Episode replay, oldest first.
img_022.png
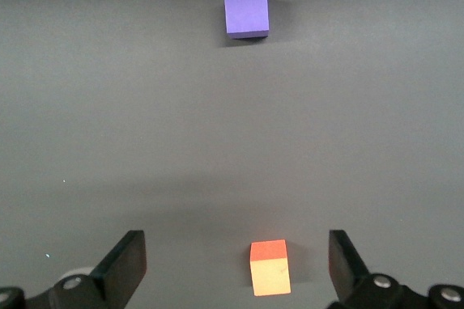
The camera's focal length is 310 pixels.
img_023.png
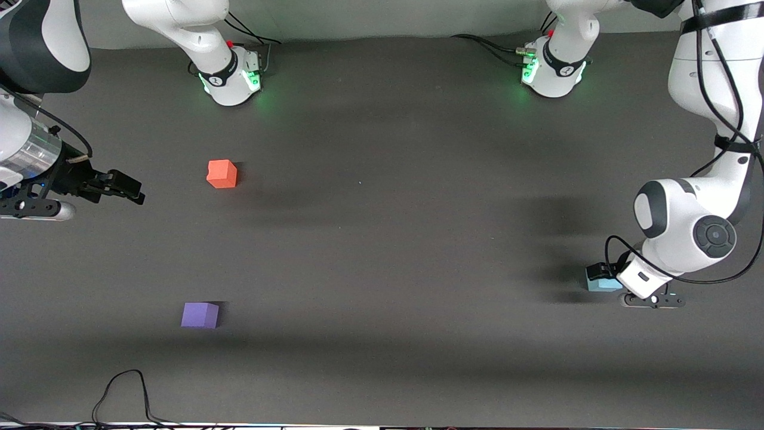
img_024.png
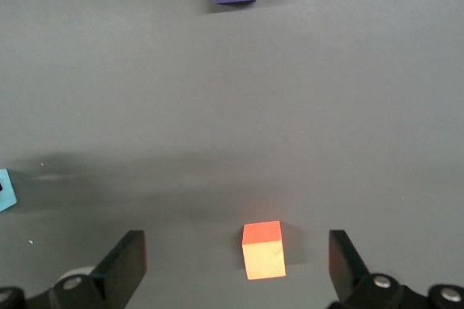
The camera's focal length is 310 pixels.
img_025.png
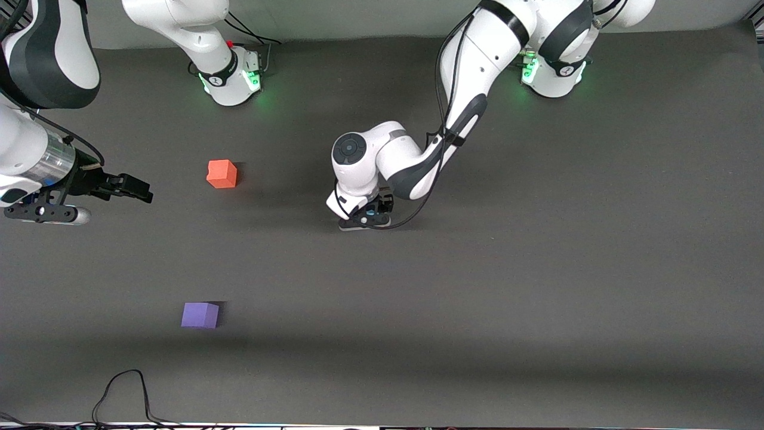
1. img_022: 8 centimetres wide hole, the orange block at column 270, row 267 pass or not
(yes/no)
Yes.
